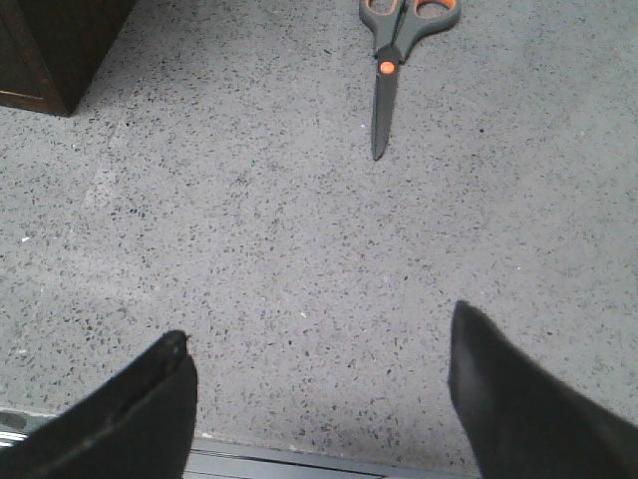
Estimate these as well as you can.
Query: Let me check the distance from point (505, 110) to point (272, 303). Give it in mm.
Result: 221 mm
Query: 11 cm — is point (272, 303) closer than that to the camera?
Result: no
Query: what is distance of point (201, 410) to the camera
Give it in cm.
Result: 22.8 cm
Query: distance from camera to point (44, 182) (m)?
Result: 0.282 m
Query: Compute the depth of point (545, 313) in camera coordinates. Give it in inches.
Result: 10.7 in
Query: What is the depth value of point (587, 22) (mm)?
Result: 418 mm
